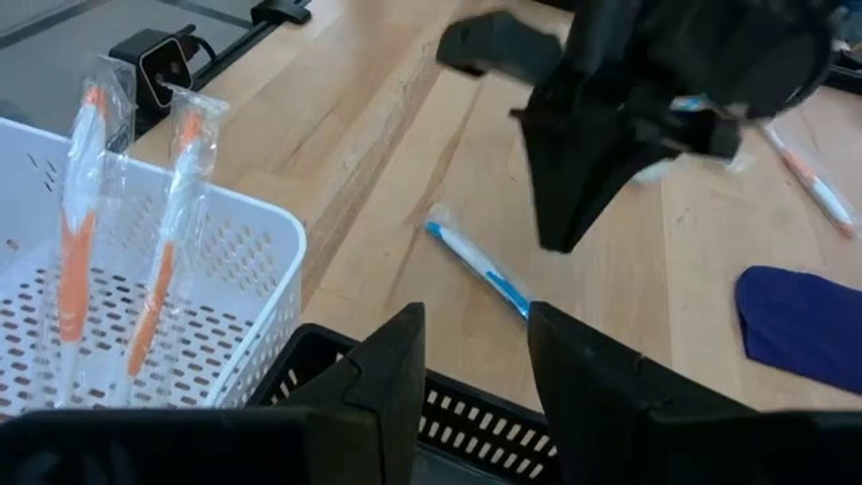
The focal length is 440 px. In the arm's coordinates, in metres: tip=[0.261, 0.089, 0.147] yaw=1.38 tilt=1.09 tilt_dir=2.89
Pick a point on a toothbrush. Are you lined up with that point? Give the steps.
Toothbrush: at (82, 182)
Where the gripper would land if lowered vertically: (417, 473)
Error right in the picture ≈ -0.164 m
Error up in the picture ≈ 0.091 m
Picture right, in the arm's axes = (cos(yaw), sin(yaw)) = (cos(1.38), sin(1.38)) = (0.190, 0.982)
Picture up, in the arm's axes = (-sin(yaw), cos(yaw)) = (-0.982, 0.190)
Move = error right * picture right + error up * picture up = -0.164 * (0.190, 0.982) + 0.091 * (-0.982, 0.190) = (-0.121, -0.144) m
Goal = tip + move = (0.261, 0.089) + (-0.121, -0.144) = (0.140, -0.055) m
Length of the move = sqrt((-0.121)^2 + (-0.144)^2) = 0.188 m
Lined up (within 0.02 m)? 0.188 >= 0.02, so no
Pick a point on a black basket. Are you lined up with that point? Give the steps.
Black basket: at (482, 433)
Where the gripper would land if lowered vertically: (417, 473)
Error right in the picture ≈ 0.029 m
Error up in the picture ≈ 0.013 m
Picture right, in the arm's axes = (cos(yaw), sin(yaw)) = (cos(1.38), sin(1.38)) = (0.190, 0.982)
Picture up, in the arm's axes = (-sin(yaw), cos(yaw)) = (-0.982, 0.190)
Move = error right * picture right + error up * picture up = 0.029 * (0.190, 0.982) + 0.013 * (-0.982, 0.190) = (-0.007, 0.031) m
Goal = tip + move = (0.261, 0.089) + (-0.007, 0.031) = (0.254, 0.120) m
Length of the move = sqrt((-0.007)^2 + 0.031^2) = 0.032 m
Lined up (within 0.02 m)? 0.032 >= 0.02, so no
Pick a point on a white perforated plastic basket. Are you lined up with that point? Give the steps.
White perforated plastic basket: at (237, 317)
Where the gripper would land if lowered vertically: (417, 473)
Error right in the picture ≈ -0.109 m
Error up in the picture ≈ 0.078 m
Picture right, in the arm's axes = (cos(yaw), sin(yaw)) = (cos(1.38), sin(1.38)) = (0.190, 0.982)
Picture up, in the arm's axes = (-sin(yaw), cos(yaw)) = (-0.982, 0.190)
Move = error right * picture right + error up * picture up = -0.109 * (0.190, 0.982) + 0.078 * (-0.982, 0.190) = (-0.097, -0.092) m
Goal = tip + move = (0.261, 0.089) + (-0.097, -0.092) = (0.164, -0.003) m
Length of the move = sqrt((-0.097)^2 + (-0.092)^2) = 0.134 m
Lined up (within 0.02 m)? 0.134 >= 0.02, so no
